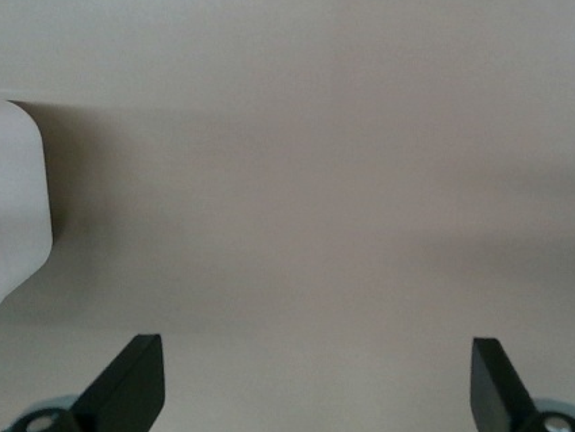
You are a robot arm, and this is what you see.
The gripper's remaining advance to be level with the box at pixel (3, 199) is 0.310 meters.
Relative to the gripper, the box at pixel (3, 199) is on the left.
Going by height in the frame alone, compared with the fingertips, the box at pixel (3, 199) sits higher.
